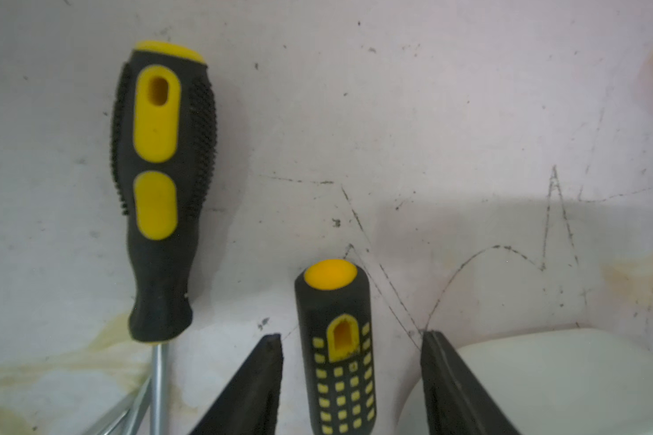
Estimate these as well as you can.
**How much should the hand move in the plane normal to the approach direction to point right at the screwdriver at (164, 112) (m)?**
Move 0.049 meters left and 0.068 meters up.

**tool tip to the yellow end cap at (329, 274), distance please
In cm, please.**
2.3 centimeters.

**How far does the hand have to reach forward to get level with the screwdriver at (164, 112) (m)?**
About 0.015 meters along the axis.

